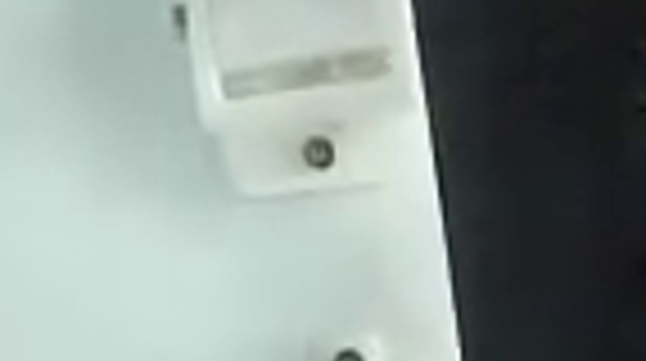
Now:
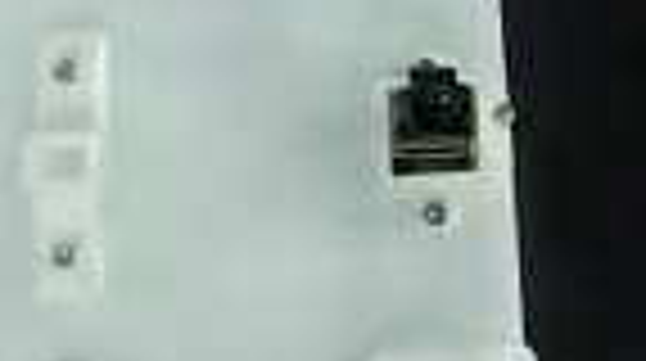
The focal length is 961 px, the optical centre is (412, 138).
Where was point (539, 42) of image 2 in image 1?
[506, 283]
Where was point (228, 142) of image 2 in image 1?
out of view
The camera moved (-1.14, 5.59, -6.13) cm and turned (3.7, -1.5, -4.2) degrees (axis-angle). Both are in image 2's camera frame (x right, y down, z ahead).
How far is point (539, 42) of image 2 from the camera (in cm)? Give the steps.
In image 1: (506, 283)
Lens distortion: small
With the camera's turn undone = (506, 283) rotated by (-3.7, 1.5, 4.2) degrees = (519, 355)
Disparity in y = 355 − 42 = 313 px
Pixels from centre = 355 − 138 = 217 px
Depth = (focal length × move down − pixels from centre × move ahead) ÷ disparity = (961 × 5.59 − 217 × (-6.13)) ÷ 313 = (5371.99 − (-1330.21)) ÷ 313 = 6702.2 ÷ 313 = 21.4 cm
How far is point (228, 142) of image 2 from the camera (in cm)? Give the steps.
In image 1: out of view, so can't triangulate
Depth by eye ≈ 19.9 cm
